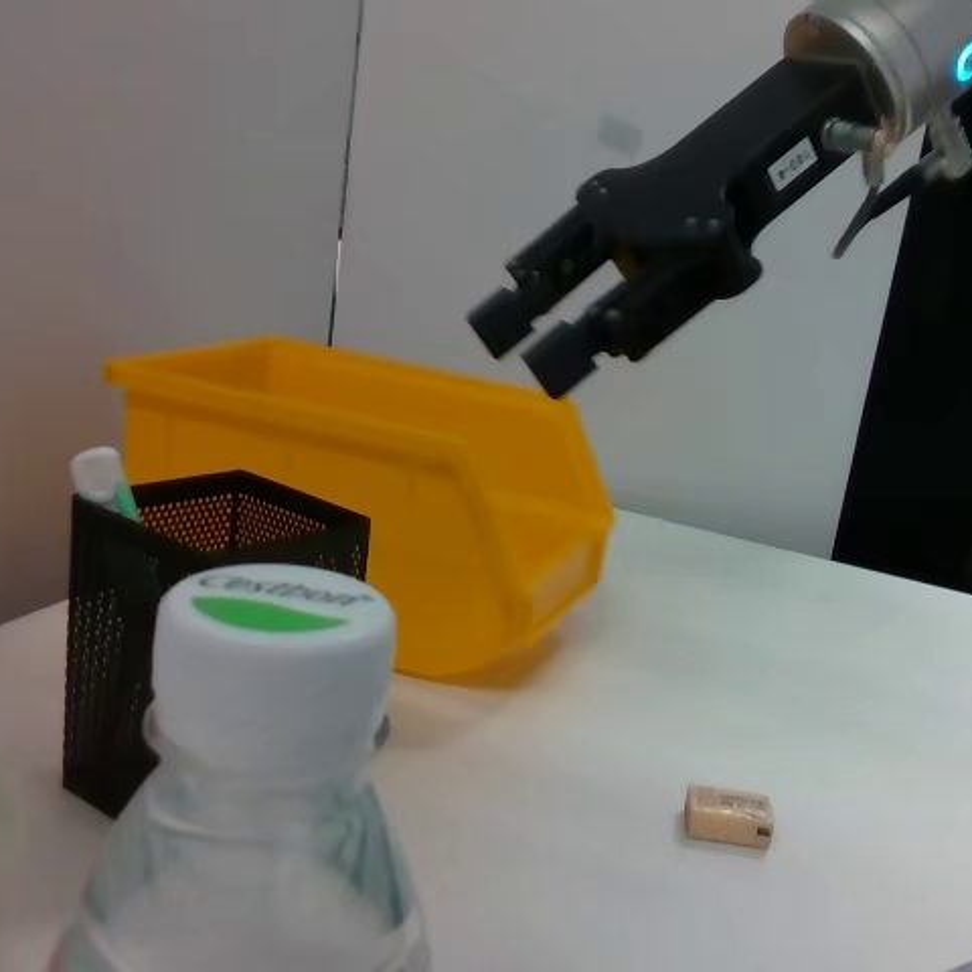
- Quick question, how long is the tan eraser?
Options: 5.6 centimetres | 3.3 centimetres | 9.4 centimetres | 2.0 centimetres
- 3.3 centimetres
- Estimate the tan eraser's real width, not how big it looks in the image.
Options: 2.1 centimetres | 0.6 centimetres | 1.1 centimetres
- 2.1 centimetres
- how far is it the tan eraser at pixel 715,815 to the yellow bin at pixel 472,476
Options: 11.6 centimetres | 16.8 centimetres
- 16.8 centimetres
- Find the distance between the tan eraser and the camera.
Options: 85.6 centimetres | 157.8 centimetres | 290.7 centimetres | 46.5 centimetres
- 46.5 centimetres
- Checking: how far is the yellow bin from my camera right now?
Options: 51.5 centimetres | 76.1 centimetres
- 51.5 centimetres
